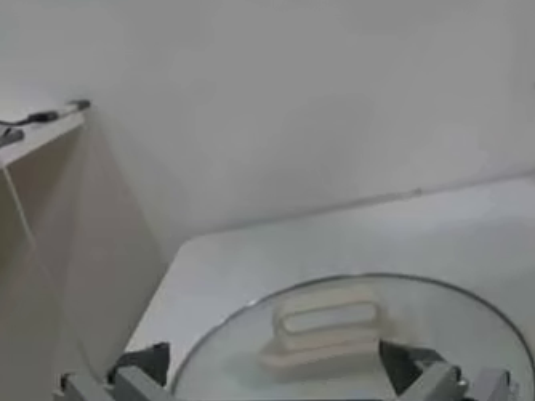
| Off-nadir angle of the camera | 71 degrees |
